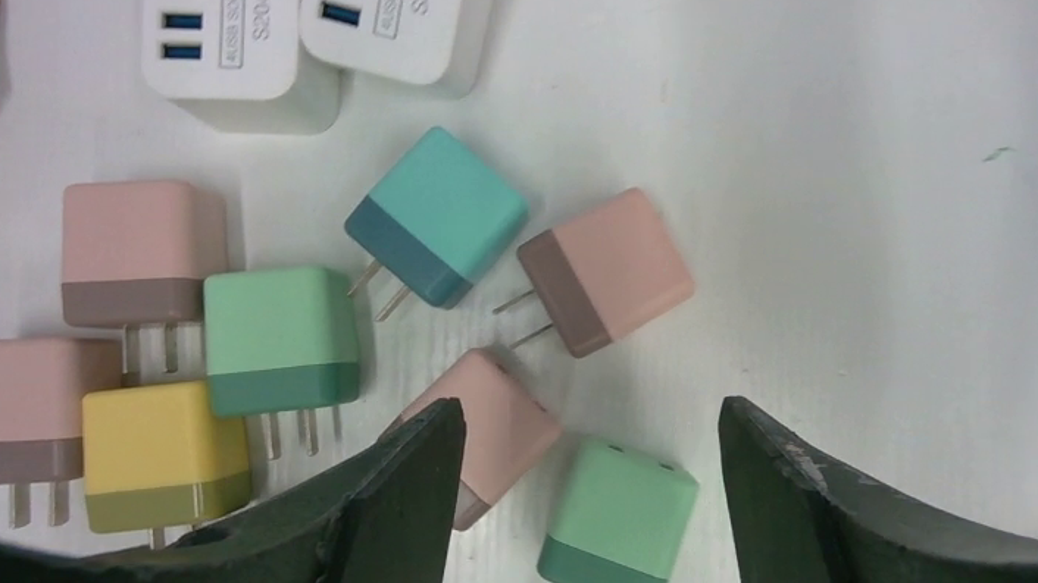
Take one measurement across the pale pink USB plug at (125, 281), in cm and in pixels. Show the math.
Actual span ≈ 4.1 cm
Edge pixels: (62, 281), (202, 281)
Span in pixels = 202 − 62 = 140 px
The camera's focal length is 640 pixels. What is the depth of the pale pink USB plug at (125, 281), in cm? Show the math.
Depth = focal length × actual span / span in pixels = 640 × 4.1 / 140 = 18.7 cm
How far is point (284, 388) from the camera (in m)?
0.197
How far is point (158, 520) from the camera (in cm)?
19.7
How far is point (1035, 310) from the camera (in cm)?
22.6
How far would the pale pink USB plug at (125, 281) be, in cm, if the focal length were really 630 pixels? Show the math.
Depth = focal length × actual span / span in pixels = 630 × 4.1 / 140 = 18.4 cm
